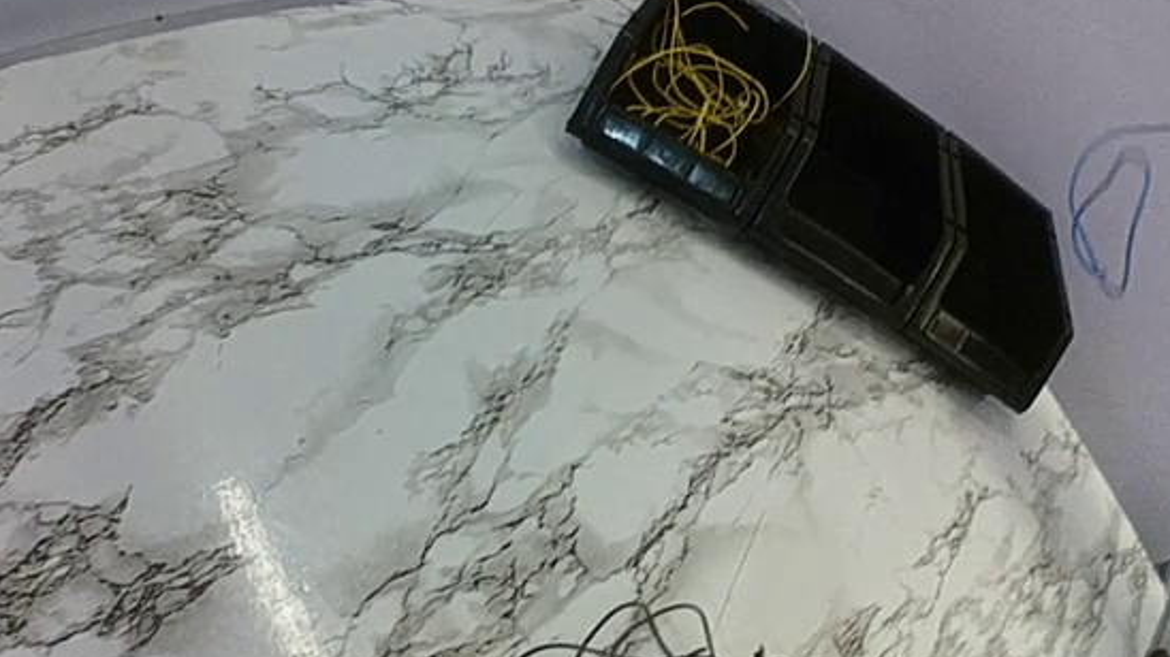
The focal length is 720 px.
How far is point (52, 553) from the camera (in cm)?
21.7
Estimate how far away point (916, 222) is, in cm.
45.0
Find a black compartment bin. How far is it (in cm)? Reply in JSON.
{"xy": [771, 47], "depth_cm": 49.3}
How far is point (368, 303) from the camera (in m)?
0.328
